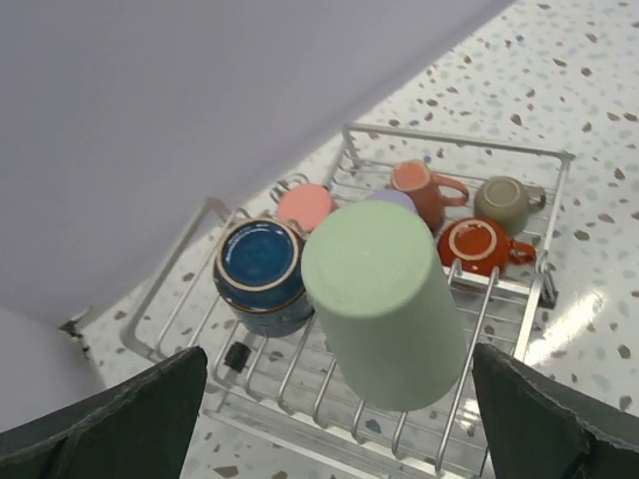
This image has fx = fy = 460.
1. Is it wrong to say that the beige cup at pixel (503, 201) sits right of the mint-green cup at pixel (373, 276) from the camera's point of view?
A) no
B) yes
A)
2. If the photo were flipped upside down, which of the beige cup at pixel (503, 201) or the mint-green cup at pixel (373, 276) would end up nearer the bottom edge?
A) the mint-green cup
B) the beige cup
B)
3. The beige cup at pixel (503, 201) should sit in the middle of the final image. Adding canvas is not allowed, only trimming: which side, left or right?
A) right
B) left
B)
